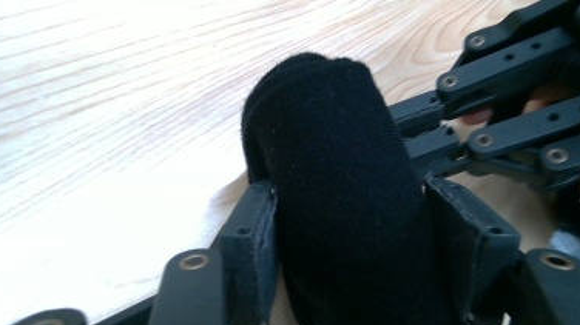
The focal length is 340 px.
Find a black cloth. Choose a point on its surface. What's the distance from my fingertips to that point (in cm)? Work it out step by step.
Where the fingertips would meet: at (346, 207), depth ≈ 11.4 cm
Black cloth: at (380, 321), depth ≈ 7.9 cm
Forward = object depth - fingertip depth = 7.9 - 11.4 = -3.5 cm
Right of the fingertips ≈ 0.5 cm
Down from the fingertips ≈ 2.5 cm
Total distance = √(forward² + right² + down²) = √((-3.5)² + 0.5² + 2.5²) = 4.3 cm
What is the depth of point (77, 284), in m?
0.101
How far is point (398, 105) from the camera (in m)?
0.137
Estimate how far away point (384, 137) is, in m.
0.085
